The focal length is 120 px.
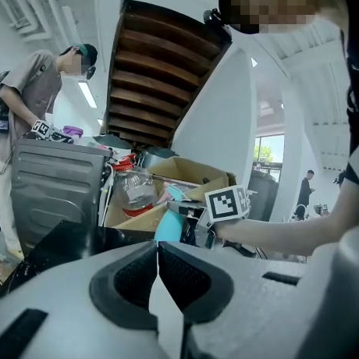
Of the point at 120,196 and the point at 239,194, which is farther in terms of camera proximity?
the point at 120,196

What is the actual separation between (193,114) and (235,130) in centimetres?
100.2

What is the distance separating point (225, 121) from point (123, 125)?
161.8 centimetres

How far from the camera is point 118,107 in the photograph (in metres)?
1.546

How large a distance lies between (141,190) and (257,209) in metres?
1.234

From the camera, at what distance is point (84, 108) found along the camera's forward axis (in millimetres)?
2299

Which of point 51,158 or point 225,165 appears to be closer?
point 51,158

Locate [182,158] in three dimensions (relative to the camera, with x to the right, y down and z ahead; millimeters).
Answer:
(22, -155, 853)

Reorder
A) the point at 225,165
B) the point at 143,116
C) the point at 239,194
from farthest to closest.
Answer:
the point at 143,116 → the point at 225,165 → the point at 239,194

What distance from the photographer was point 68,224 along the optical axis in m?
0.273

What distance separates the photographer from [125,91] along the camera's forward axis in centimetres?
136.7

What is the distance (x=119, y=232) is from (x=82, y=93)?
3369mm

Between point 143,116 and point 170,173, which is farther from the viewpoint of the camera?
point 143,116

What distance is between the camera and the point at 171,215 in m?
0.342

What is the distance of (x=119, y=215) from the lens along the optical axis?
56.8 centimetres

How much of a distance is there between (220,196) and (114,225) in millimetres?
474

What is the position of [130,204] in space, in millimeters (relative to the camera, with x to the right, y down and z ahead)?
(-271, 141, 601)

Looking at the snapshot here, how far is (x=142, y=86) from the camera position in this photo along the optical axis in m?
1.316

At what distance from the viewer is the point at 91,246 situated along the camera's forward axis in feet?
0.780

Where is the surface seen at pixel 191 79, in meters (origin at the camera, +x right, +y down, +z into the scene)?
(0.220, -1.344, 1.350)

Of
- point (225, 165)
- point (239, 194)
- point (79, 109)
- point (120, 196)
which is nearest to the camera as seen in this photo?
point (239, 194)

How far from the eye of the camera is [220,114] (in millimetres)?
1277

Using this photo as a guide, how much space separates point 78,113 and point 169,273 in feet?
12.189
